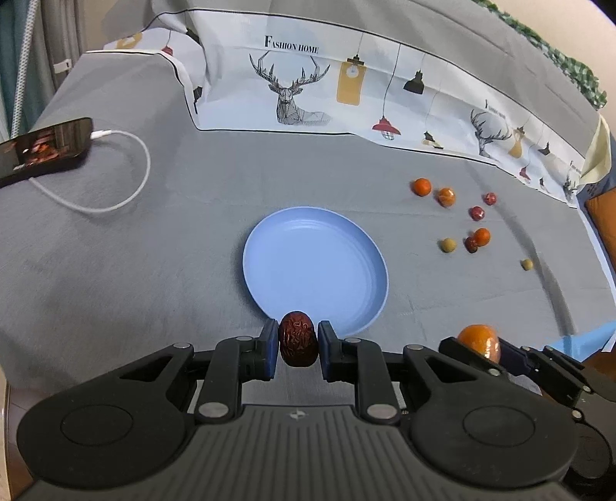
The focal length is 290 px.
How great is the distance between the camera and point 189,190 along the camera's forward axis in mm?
400

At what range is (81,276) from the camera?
0.644ft

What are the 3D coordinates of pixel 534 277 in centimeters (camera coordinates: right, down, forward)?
(54.4, 4.7, 49.8)

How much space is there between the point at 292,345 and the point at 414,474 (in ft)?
0.299

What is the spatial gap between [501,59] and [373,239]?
2.281 feet

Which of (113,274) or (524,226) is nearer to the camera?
(113,274)

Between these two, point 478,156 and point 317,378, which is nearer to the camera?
point 317,378

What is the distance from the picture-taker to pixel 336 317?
356mm

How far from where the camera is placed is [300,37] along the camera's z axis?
0.504 meters

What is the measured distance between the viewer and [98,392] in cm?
5.5

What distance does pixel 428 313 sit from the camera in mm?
394

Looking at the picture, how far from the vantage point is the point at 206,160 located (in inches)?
17.92

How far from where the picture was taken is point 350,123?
0.608 metres

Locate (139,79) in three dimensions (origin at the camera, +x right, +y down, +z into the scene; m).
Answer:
(-0.231, -0.256, 0.307)

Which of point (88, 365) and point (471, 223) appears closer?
point (88, 365)

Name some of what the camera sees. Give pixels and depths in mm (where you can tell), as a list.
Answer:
- wrinkled dark red date (297, 339): 128 mm
- blue plate (315, 261): 396 mm
- deer-print cloth (346, 92): 605 mm
- phone (42, 152)

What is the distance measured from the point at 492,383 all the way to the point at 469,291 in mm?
445

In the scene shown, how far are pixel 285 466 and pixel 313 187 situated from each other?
1.532 ft
